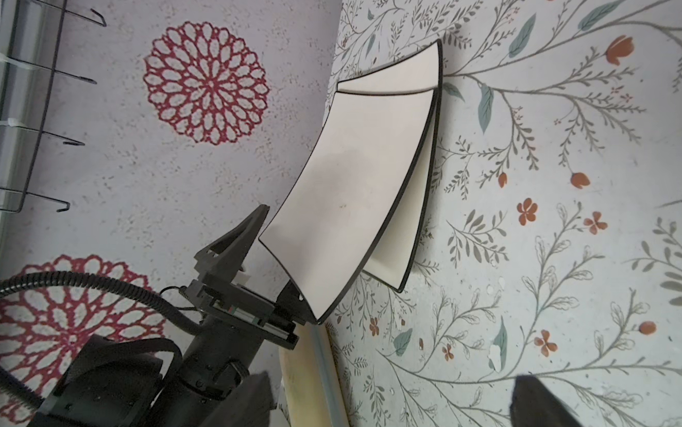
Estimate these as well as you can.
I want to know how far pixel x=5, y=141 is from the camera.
Pixel x=5, y=141 sits about 45.1 cm away.

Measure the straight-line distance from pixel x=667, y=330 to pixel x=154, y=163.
Just about 58.6 cm.

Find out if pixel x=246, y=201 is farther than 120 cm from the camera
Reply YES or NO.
NO

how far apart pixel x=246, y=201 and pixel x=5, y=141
approx 27.4 cm

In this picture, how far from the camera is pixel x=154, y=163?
Roughly 54.0 cm from the viewpoint.

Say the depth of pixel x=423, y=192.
Somewhere near 31.4 cm.

